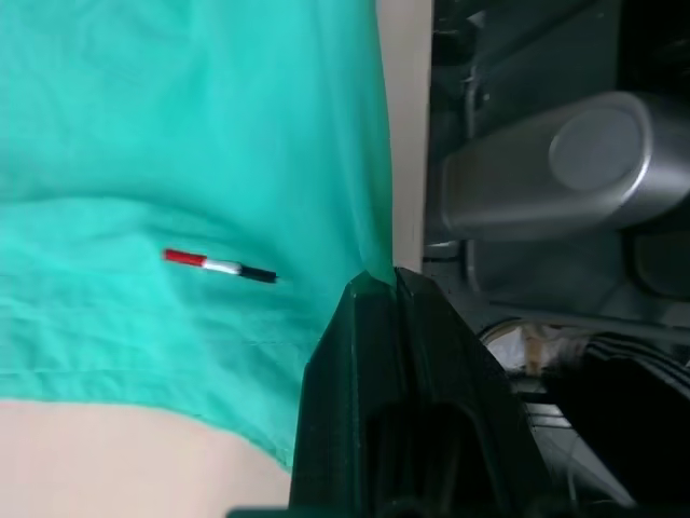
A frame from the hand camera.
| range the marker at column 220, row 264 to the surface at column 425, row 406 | 10.0 cm |
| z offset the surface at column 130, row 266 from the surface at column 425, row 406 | 8.9 cm |
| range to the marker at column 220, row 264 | 14.3 cm |
